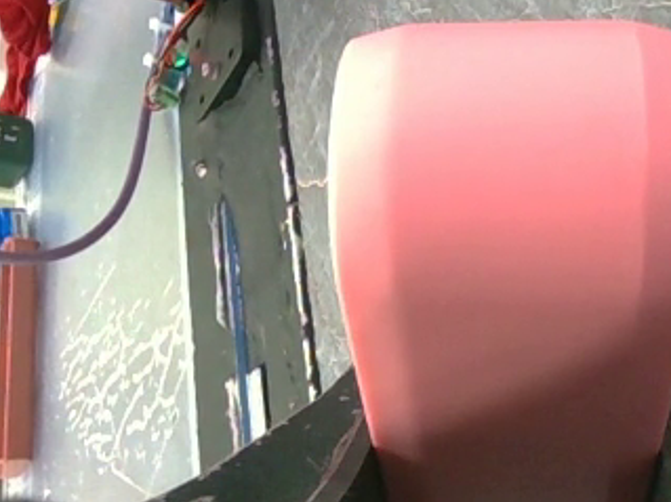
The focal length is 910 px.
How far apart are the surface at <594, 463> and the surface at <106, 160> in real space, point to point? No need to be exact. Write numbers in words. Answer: Sixty-seven centimetres.
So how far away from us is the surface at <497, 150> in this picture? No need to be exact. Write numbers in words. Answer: Seven centimetres.
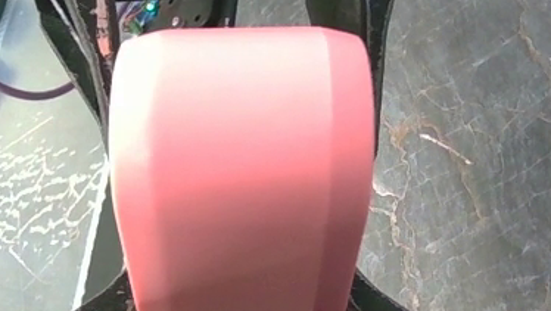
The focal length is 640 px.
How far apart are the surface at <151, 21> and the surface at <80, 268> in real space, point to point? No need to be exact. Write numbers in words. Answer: Twenty-three centimetres.
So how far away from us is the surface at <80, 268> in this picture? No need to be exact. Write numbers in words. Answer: Forty-seven centimetres.
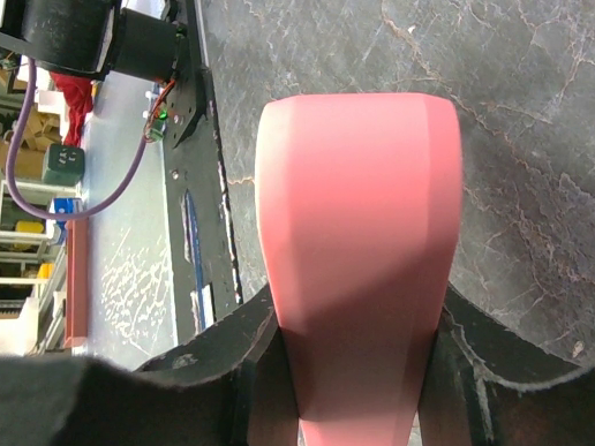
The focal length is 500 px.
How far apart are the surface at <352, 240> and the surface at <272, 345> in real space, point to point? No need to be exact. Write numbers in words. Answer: Three centimetres.
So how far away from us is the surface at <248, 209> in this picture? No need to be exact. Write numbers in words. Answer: Thirty-eight centimetres.
